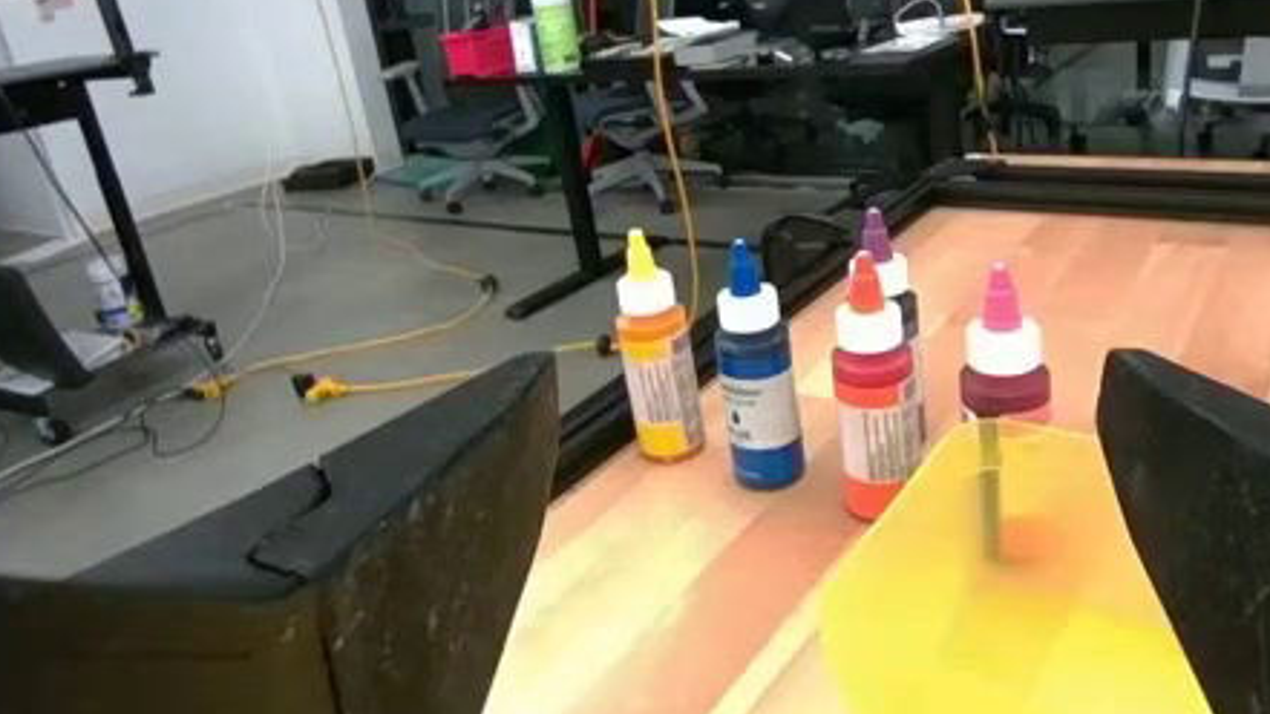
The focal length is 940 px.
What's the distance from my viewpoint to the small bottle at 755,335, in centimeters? 43.5 cm.
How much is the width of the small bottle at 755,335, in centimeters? 3.4 cm.
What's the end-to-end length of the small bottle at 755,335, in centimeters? 12.3 cm.
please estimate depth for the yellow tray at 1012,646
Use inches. 13.4 in.
